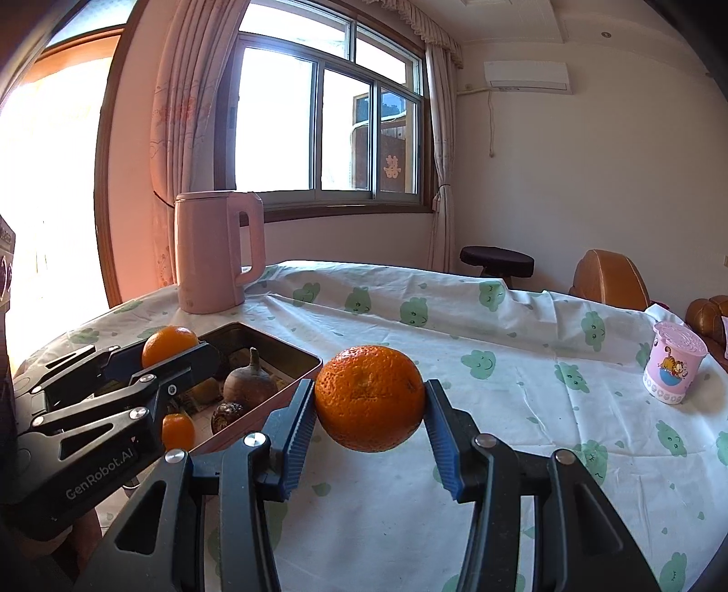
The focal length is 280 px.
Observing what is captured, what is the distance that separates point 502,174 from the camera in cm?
200.9

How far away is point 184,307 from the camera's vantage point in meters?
0.434

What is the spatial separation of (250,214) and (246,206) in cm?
1.7

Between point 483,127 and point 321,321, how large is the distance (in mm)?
2541

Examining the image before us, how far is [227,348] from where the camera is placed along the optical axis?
1.005 feet

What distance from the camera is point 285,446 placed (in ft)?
0.247

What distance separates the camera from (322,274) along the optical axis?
0.484 meters

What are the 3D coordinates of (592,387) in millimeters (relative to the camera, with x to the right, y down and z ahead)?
(273, 89, 247)

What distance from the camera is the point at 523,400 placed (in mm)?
244

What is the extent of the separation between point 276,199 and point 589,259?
171.7 centimetres

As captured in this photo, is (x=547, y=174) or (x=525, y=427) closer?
(x=525, y=427)

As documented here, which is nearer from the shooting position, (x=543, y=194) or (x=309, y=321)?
(x=309, y=321)

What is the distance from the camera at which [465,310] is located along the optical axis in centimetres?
39.0

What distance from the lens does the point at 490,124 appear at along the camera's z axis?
1.896 meters

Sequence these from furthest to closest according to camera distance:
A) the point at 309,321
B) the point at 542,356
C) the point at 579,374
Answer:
the point at 309,321, the point at 542,356, the point at 579,374

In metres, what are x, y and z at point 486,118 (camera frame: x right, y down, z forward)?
(1.076, -1.760, 1.891)

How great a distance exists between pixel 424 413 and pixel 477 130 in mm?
2716
